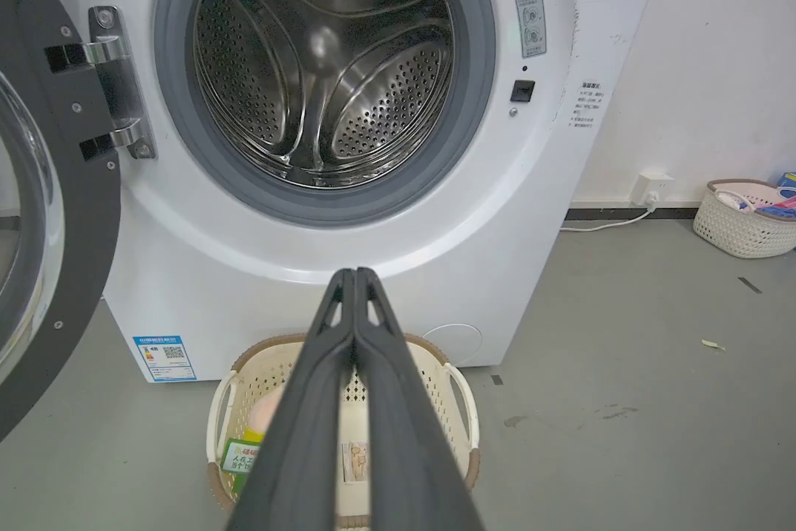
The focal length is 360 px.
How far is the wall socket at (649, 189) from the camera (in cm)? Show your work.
Physical size: about 11.4 cm
Endpoints: (633, 189), (672, 189)
Size in pixels = 672 - 633 = 39 px
Depth = focal length * physical size / size in pixels = 360 * 11.4 / 39 = 105.2 cm
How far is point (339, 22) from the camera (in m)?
0.631
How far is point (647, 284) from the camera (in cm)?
87.7
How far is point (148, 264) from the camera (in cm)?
44.8
